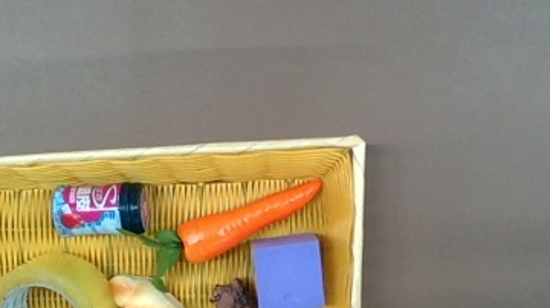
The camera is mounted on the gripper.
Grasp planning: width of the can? ~4.4 cm
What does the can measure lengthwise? ~8.4 cm
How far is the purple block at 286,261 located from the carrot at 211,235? ~7.4 cm
